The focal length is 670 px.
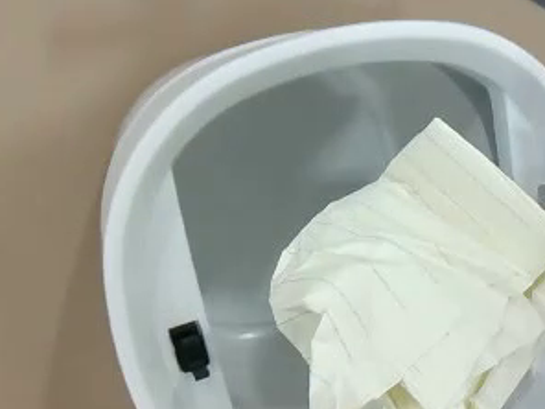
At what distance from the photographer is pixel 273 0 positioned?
0.897ft

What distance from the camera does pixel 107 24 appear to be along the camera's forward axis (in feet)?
0.855

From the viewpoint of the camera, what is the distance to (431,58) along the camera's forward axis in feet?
0.517

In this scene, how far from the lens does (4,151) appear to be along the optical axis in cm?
26.0

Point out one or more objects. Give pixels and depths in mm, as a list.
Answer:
- round white bin (151, 245): 147 mm

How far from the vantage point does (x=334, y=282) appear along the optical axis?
0.112 metres

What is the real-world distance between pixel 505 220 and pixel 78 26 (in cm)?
20.2

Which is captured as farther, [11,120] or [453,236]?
[11,120]

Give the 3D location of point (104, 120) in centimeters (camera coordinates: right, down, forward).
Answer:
(-6.9, -3.4, 26.7)

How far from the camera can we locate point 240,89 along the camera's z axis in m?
0.145

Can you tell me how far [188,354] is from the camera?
153 mm

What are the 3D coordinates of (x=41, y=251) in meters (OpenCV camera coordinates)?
(-0.098, 0.018, 0.271)

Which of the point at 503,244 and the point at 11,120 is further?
the point at 11,120

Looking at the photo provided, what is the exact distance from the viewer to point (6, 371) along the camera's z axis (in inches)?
10.85

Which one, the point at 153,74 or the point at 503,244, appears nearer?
the point at 503,244

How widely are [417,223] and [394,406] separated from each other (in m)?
0.032
